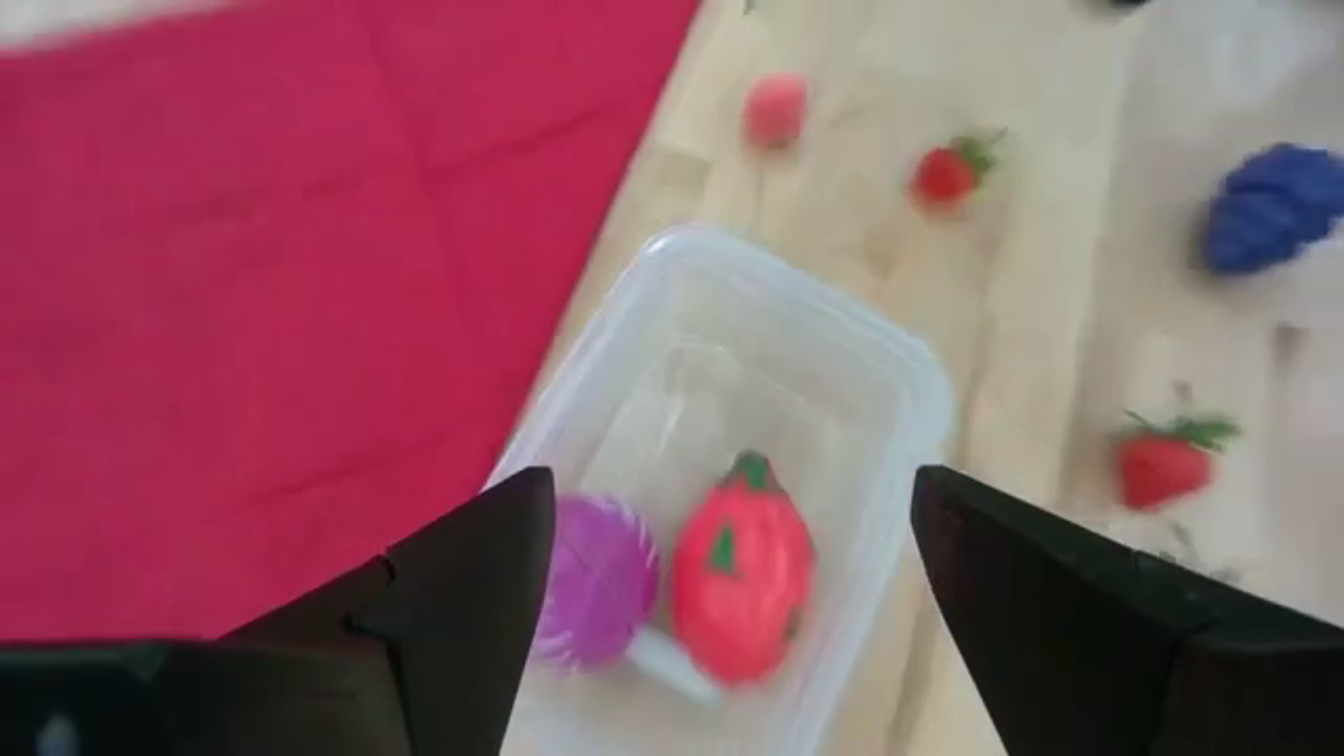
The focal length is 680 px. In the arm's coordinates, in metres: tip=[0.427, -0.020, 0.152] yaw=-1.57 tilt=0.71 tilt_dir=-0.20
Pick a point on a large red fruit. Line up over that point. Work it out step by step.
Large red fruit: at (744, 559)
Going straight down, the gripper lands at: (651, 565)
Gap right in the image ≈ 0.028 m
Gap up in the image ≈ 0.001 m
Image right, in the arm's axes = (cos(yaw), sin(yaw)) = (cos(-1.57), sin(-1.57)) = (0.001, -1.000)
Image up, in the arm's axes = (-sin(yaw), cos(yaw)) = (1.000, 0.001)
Move = gap right × image right + gap up × image up = 0.028 × (0.001, -1.000) + 0.001 × (1.000, 0.001) = (0.001, -0.028) m
New position = tip + move = (0.427, -0.020) + (0.001, -0.028) = (0.428, -0.048) m
Distance to move = √(0.001² + (-0.028)²) = 0.028 m
Lined up before moving (within 0.02 m)? 0.028 ≥ 0.02, so no
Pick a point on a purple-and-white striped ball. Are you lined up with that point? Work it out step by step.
Purple-and-white striped ball: at (603, 555)
Going straight down, the gripper lands at: (651, 565)
Gap right in the image ≈ -0.016 m
Gap up in the image ≈ 0.002 m
Image right, in the arm's axes = (cos(yaw), sin(yaw)) = (cos(-1.57), sin(-1.57)) = (0.001, -1.000)
Image up, in the arm's axes = (-sin(yaw), cos(yaw)) = (1.000, 0.001)
Move = gap right × image right + gap up × image up = -0.016 × (0.001, -1.000) + 0.002 × (1.000, 0.001) = (0.002, 0.016) m
New position = tip + move = (0.427, -0.020) + (0.002, 0.016) = (0.429, -0.004) m
Distance to move = √(0.002² + 0.016²) = 0.016 m
Lined up (within 0.02 m)? 0.016 < 0.02, so yes
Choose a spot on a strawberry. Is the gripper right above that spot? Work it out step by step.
Strawberry: at (1164, 460)
Going straight down, the gripper lands at: (651, 565)
Gap right in the image ≈ 0.209 m
Gap up in the image ≈ 0.042 m
Image right, in the arm's axes = (cos(yaw), sin(yaw)) = (cos(-1.57), sin(-1.57)) = (0.001, -1.000)
Image up, in the arm's axes = (-sin(yaw), cos(yaw)) = (1.000, 0.001)
Move = gap right × image right + gap up × image up = 0.209 × (0.001, -1.000) + 0.042 × (1.000, 0.001) = (0.042, -0.209) m
New position = tip + move = (0.427, -0.020) + (0.042, -0.209) = (0.469, -0.229) m
Distance to move = √(0.042² + (-0.209)²) = 0.213 m
Lined up (within 0.02 m)? 0.213 ≥ 0.02, so no
